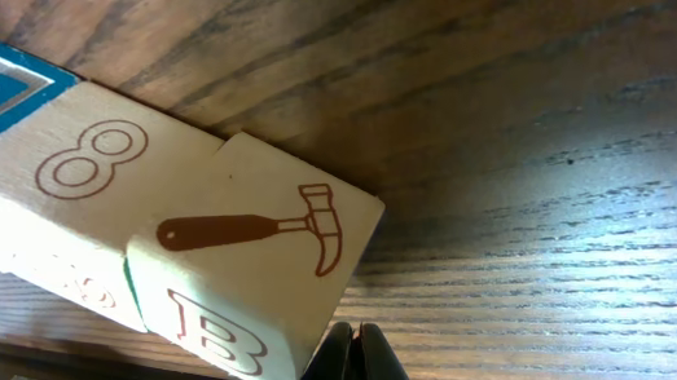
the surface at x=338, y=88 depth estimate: 0.065 meters
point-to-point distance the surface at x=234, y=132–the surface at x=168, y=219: 0.021 meters
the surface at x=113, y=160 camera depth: 0.074 meters
